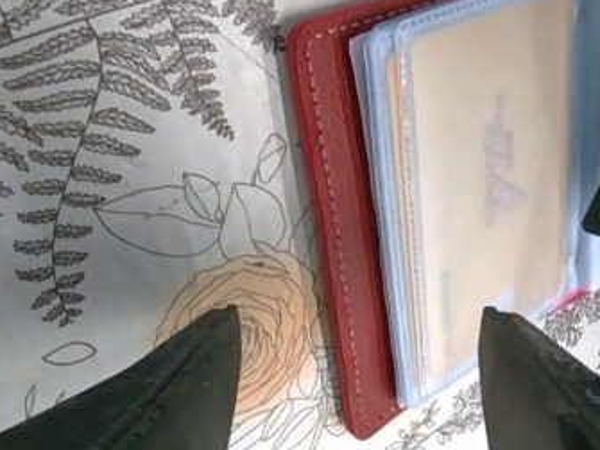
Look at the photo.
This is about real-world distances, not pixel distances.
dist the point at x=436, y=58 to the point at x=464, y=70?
1.0 centimeters.
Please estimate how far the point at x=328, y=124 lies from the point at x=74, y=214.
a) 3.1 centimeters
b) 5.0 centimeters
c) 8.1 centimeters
b
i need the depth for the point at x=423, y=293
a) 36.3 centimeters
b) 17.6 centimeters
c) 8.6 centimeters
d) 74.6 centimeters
b
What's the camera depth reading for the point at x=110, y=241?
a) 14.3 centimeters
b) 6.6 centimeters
a
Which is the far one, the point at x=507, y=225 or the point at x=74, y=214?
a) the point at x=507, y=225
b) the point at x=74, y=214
a
